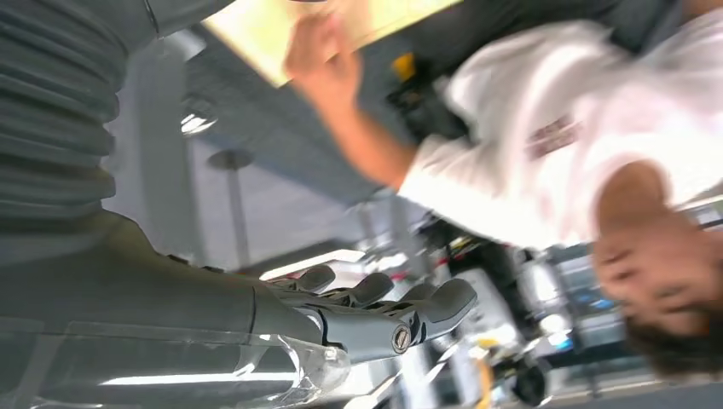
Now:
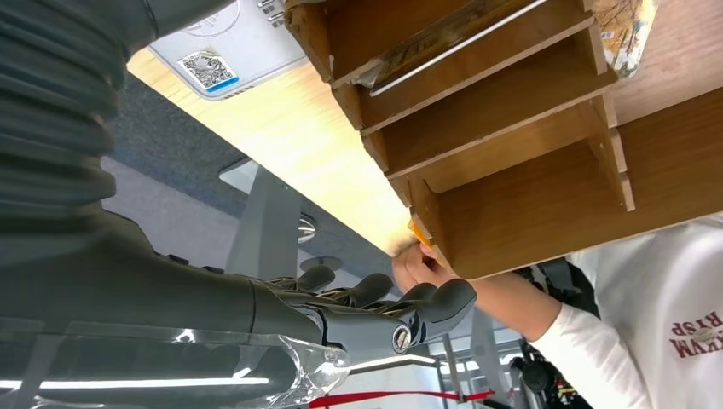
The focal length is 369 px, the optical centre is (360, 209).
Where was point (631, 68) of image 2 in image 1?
out of view
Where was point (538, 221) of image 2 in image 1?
out of view
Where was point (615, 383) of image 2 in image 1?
[467, 178]
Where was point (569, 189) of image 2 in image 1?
out of view
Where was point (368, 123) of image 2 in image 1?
out of view
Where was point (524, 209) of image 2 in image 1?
out of view
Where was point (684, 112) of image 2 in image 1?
out of view
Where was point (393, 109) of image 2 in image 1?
out of view
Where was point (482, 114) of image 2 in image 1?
out of view
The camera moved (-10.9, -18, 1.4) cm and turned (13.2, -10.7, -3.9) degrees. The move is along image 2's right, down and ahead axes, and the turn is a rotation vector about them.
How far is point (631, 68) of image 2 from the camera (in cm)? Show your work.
In image 1: out of view, so can't triangulate
Estimated depth ≈ 18.3 cm
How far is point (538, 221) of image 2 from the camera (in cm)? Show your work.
In image 1: out of view, so can't triangulate
Estimated depth ≈ 20.8 cm
